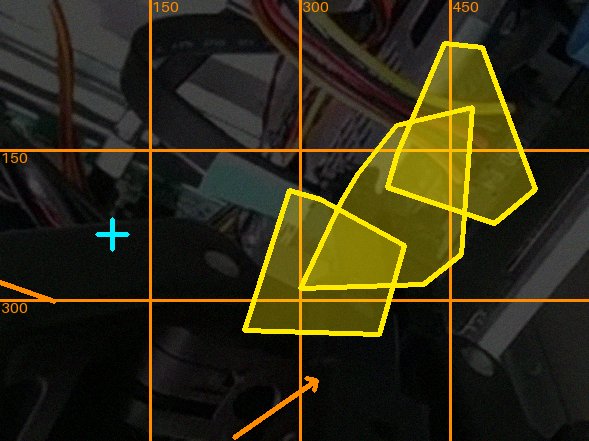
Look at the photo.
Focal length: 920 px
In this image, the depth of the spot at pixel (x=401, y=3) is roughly 0.22 metres.
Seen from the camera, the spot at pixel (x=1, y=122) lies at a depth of 0.26 metres.
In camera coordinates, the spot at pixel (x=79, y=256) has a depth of 0.10 metres.
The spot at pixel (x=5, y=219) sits 0.31 metres from the camera.
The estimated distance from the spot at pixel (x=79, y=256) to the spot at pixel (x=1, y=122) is 0.17 metres.
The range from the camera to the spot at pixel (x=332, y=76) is 0.16 metres.
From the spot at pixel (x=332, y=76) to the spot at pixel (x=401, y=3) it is 0.07 metres.
